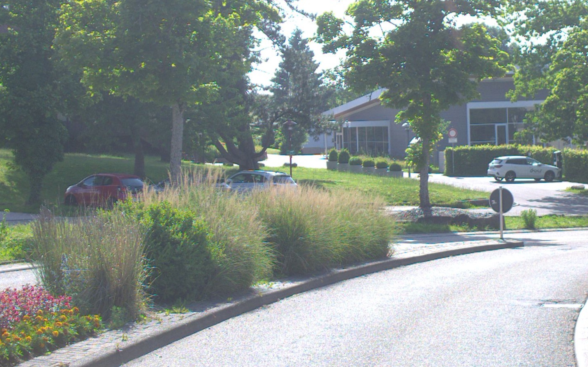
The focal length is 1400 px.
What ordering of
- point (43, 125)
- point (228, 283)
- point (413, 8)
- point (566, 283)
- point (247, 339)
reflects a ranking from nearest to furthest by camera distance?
point (247, 339)
point (228, 283)
point (566, 283)
point (413, 8)
point (43, 125)

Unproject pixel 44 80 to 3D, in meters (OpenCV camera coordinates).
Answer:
(-9.08, -3.74, 51.45)

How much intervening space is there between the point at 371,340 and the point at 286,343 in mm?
803

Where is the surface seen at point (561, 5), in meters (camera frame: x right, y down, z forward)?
(14.30, -9.46, 74.96)

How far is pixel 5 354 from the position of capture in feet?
32.1

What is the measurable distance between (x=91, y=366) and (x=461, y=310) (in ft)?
21.5

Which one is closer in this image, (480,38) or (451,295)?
(451,295)

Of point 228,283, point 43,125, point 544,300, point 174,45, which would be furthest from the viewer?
point 43,125

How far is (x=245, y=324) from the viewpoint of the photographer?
47.2 ft

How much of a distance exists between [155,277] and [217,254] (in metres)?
1.28

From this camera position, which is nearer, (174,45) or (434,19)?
(174,45)

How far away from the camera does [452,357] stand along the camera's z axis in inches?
465

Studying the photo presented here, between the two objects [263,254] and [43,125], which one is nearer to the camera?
[263,254]

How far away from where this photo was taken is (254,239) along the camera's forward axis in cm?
1610

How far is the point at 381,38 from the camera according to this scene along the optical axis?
44.4 metres

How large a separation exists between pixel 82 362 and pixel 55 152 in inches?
1636

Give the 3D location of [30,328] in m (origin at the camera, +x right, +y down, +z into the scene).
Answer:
(-1.98, 1.08, 10.62)

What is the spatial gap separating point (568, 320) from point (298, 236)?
16.5 ft

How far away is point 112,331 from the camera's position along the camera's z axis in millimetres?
11990

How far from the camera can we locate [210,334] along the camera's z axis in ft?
44.0

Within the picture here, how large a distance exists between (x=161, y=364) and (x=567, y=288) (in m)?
9.54

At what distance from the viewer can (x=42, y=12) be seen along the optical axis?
51.3 meters

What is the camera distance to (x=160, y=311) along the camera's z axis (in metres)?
13.7
